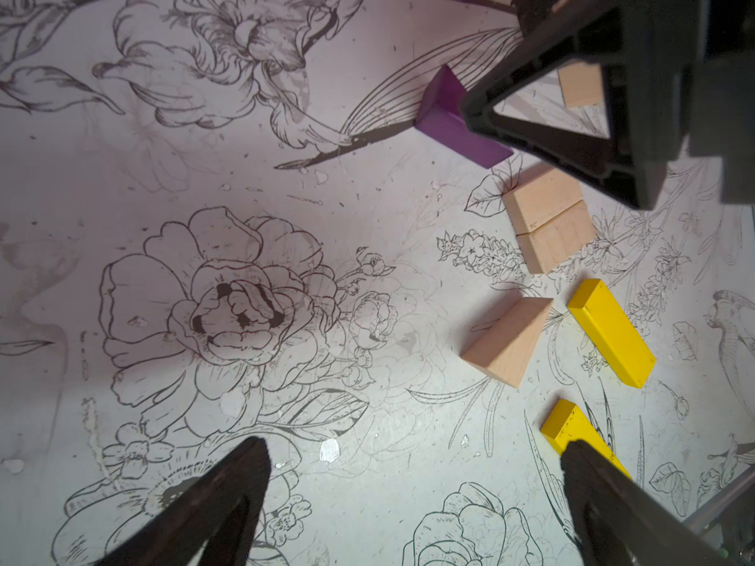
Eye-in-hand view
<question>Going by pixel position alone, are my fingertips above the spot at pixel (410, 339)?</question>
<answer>no</answer>
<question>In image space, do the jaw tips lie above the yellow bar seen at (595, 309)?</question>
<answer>no</answer>
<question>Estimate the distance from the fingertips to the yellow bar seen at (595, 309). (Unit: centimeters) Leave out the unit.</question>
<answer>20.0</answer>
